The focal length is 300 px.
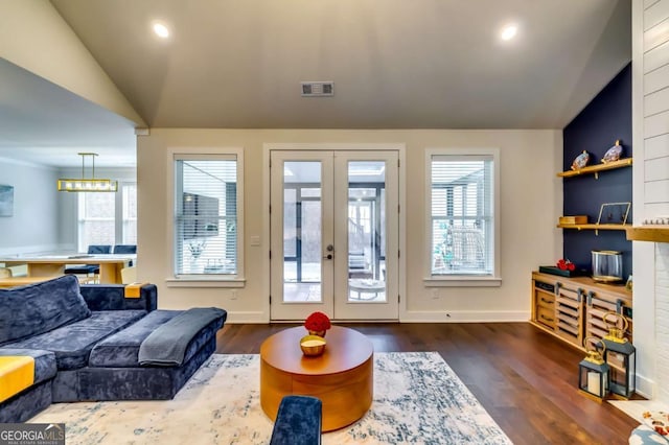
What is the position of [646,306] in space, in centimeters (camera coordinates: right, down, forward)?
(256, 69, 245)

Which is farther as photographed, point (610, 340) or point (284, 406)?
point (610, 340)

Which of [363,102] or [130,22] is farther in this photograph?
[363,102]

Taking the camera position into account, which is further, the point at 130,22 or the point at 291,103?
the point at 291,103

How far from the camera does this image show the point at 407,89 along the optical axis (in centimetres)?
353

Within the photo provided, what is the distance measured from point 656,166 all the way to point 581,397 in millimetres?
1908

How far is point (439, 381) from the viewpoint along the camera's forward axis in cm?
254

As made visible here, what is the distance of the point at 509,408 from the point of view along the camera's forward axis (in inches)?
86.4

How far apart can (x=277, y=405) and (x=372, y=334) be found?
1.90 m

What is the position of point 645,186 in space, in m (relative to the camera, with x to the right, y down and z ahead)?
(2.53, -0.29, 2.43)

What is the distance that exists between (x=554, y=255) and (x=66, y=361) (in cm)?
535

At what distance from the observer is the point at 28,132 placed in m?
4.29

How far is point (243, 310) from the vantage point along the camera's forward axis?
13.4 feet

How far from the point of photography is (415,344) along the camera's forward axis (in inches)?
133

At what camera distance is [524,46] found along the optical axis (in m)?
3.07

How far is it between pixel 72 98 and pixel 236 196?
1935 mm

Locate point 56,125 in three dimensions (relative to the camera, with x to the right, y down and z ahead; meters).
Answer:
(-3.73, -1.30, 4.01)

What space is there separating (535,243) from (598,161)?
1222mm

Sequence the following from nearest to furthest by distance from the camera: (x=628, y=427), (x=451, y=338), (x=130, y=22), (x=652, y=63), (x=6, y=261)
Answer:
(x=628, y=427), (x=652, y=63), (x=130, y=22), (x=451, y=338), (x=6, y=261)

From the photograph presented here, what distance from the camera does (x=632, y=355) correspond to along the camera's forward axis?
246cm

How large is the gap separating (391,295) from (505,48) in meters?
3.13

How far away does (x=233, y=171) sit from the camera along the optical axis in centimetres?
412

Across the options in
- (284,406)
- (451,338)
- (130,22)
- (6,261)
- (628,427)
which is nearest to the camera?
(284,406)
